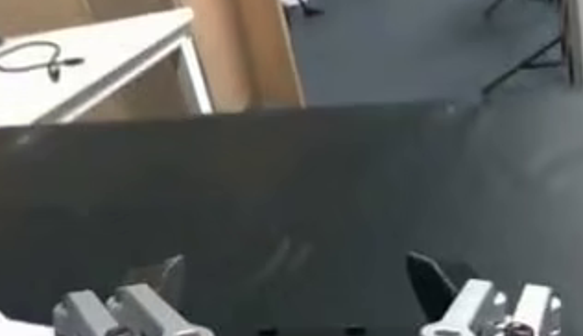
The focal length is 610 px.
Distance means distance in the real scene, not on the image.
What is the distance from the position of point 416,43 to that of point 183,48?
2051mm

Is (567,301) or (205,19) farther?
(205,19)

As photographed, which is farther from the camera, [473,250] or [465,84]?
[465,84]

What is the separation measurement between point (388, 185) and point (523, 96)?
16.7 cm

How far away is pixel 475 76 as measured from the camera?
8.514 feet

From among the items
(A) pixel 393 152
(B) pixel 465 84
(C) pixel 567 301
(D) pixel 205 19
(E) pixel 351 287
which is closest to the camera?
(C) pixel 567 301

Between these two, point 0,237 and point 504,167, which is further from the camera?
point 0,237

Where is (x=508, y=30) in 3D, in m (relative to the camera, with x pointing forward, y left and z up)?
(2.969, -1.062, 0.676)

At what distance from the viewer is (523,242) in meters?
0.38

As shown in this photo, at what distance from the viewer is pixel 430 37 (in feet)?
10.37

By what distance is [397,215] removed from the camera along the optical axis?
43.8 centimetres

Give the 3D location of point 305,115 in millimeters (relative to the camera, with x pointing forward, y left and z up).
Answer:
(628, -14, 55)

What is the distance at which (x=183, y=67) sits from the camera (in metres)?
1.34

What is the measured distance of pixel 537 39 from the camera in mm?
2778

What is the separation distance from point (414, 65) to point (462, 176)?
250.9 cm

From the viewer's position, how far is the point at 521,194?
0.42 m

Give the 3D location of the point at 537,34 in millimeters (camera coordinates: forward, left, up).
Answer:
(2848, -1156, 630)

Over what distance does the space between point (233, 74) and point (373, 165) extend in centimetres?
202.2

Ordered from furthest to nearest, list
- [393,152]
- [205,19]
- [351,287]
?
[205,19], [393,152], [351,287]

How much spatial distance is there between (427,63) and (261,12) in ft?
3.06

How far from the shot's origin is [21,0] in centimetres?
242.3

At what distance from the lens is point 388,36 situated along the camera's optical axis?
3365 mm

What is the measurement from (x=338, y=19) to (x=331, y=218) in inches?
140.71
